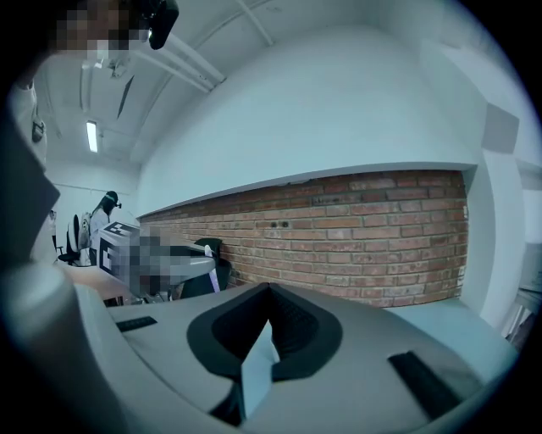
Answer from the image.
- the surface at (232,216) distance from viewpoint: 897mm
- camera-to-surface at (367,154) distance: 397mm
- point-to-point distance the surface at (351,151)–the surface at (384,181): 225mm
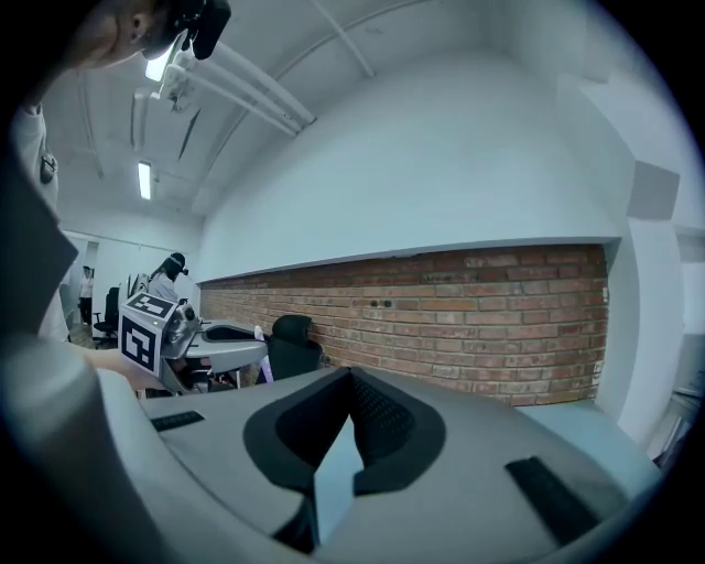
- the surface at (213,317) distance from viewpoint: 2469mm
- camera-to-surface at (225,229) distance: 2079mm
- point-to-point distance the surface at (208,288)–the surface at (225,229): 1615mm
